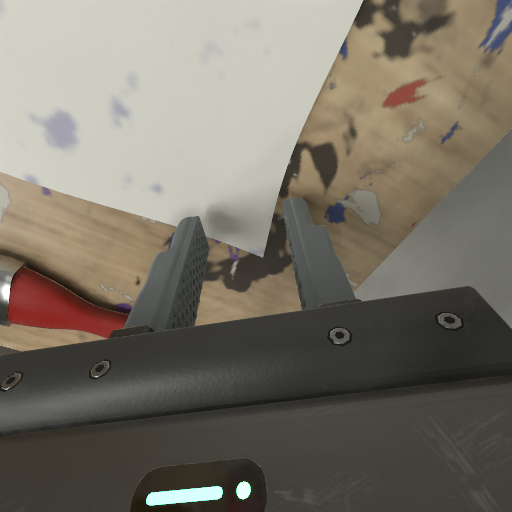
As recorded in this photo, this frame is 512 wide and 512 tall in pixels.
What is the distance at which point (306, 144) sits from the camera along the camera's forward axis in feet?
0.47

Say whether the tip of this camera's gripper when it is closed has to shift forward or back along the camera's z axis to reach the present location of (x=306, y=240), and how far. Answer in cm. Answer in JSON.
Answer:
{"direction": "back", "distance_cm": 4.2}

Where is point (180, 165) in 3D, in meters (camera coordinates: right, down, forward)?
(-0.037, -0.045, 0.148)

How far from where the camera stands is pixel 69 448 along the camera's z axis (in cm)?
5.0

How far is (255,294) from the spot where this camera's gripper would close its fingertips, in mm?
63

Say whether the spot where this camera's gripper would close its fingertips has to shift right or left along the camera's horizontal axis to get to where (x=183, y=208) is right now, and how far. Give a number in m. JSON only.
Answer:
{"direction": "left", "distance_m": 0.033}

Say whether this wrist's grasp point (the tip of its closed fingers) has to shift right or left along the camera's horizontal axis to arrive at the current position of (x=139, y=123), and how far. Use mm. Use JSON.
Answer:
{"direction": "left", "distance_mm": 47}

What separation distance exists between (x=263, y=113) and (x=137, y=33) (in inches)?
2.27

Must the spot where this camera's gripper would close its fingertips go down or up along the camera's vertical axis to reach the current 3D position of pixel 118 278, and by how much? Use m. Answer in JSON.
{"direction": "down", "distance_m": 0.030}

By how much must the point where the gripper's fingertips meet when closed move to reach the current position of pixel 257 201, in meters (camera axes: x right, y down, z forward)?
(0.007, -0.013, 0.007)

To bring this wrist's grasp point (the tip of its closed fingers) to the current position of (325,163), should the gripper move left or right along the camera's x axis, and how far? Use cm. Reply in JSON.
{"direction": "right", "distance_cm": 4.0}

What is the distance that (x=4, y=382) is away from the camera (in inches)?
2.57

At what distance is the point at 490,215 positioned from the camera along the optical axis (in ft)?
1.30

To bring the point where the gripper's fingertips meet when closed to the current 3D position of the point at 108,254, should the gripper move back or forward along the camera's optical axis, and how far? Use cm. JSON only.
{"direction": "forward", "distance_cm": 2.6}

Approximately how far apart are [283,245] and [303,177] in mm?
42

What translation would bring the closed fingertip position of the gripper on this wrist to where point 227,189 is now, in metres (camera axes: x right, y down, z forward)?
(-0.009, -0.019, 0.003)

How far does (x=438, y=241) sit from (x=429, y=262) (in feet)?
0.11

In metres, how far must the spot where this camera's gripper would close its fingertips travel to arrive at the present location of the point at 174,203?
0.04

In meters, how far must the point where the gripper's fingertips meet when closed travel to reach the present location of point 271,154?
0.04

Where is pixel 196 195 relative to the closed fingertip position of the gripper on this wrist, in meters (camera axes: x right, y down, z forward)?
(-0.025, -0.016, 0.005)
